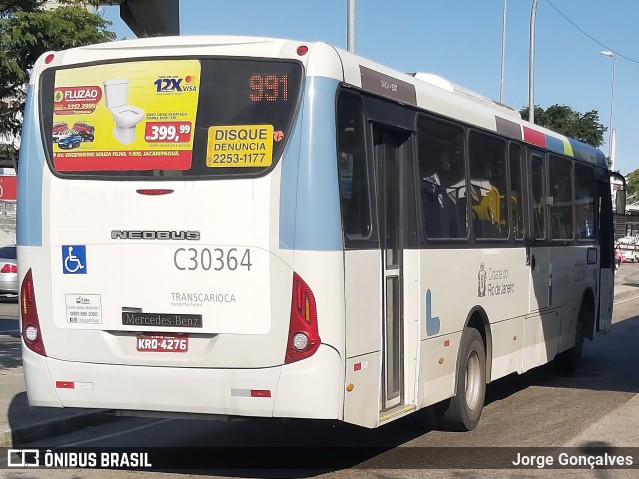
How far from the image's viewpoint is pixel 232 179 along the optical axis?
7250 mm

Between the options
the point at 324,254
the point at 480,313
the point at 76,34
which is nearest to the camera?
the point at 324,254

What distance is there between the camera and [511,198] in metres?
11.5

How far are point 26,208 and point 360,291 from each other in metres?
2.70

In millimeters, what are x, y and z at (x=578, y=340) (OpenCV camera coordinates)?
(3832, 1494, 14811)

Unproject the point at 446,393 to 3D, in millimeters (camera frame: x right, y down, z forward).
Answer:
(1203, 1459, 9484)

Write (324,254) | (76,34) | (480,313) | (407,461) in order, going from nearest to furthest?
(324,254) → (407,461) → (480,313) → (76,34)

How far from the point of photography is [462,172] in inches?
394

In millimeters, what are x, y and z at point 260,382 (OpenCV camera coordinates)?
(-421, 1021, 7149)

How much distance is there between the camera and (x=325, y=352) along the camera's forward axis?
711cm

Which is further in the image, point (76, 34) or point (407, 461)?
point (76, 34)

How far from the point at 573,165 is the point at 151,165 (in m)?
8.43

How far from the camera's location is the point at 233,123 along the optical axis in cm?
735

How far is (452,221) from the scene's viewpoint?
969 centimetres

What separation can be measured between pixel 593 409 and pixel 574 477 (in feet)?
11.7

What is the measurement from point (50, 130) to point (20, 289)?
127 cm

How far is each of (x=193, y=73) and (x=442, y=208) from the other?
9.92 ft

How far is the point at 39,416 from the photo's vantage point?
32.6 ft

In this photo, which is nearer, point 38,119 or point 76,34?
point 38,119

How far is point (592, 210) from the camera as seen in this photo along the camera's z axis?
15.4 m

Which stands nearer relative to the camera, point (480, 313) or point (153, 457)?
point (153, 457)

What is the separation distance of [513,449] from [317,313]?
9.98ft

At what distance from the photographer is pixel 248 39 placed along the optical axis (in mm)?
7598
